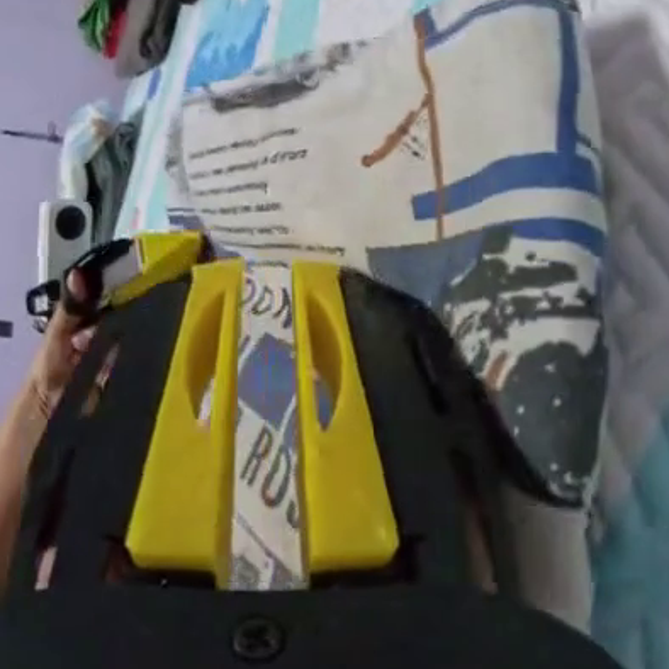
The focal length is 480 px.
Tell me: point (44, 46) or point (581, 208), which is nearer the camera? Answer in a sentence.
Out of point (44, 46) and point (581, 208), closest to the camera is point (581, 208).
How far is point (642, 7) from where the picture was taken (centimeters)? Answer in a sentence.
Along the camera's viewing axis, point (642, 7) is 9.8 cm out.
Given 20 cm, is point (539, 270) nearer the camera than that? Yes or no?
Yes.
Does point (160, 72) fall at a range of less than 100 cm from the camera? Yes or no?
Yes.
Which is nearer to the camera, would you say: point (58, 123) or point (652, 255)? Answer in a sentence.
Between point (652, 255) and point (58, 123), the nearer to the camera turns out to be point (652, 255).
